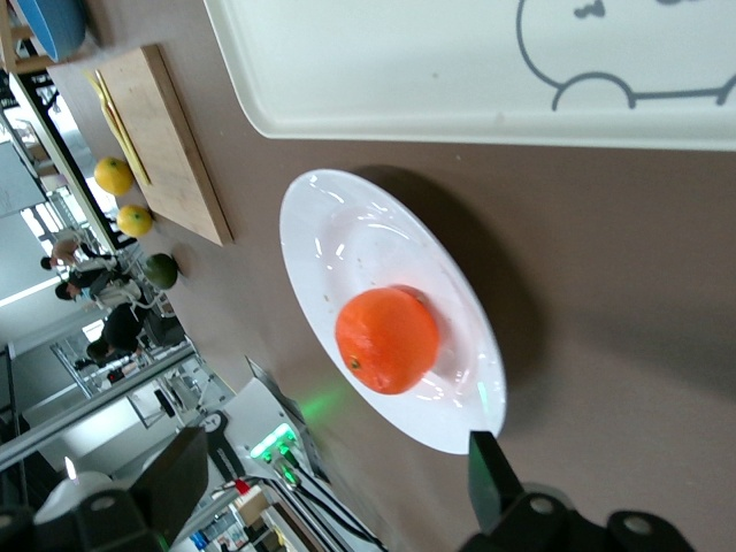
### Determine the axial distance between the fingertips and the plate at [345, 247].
18.8 centimetres

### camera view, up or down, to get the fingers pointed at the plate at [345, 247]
up

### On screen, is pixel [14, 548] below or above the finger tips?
below

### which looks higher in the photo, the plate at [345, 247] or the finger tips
the plate at [345, 247]

